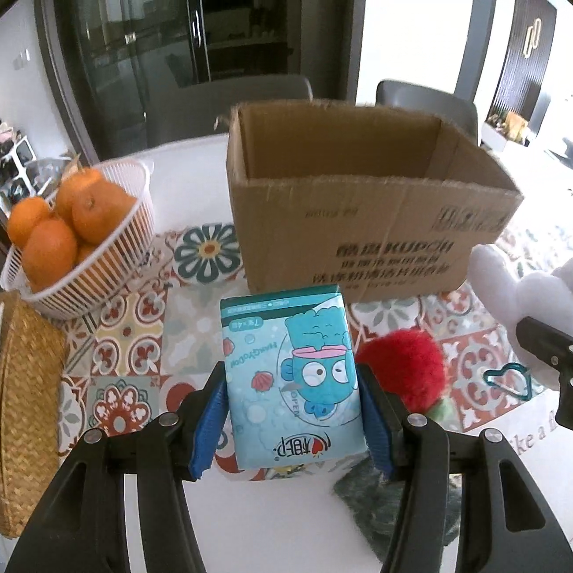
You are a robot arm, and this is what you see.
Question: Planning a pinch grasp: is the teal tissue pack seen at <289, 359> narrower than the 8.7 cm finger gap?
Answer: yep

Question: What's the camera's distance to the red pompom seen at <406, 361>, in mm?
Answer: 170 mm

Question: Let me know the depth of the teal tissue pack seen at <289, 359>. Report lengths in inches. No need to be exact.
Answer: 4 in

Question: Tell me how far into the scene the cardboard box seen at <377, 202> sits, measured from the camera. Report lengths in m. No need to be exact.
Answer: 0.15 m

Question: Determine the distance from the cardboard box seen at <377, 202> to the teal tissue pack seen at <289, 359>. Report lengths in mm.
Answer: 109 mm

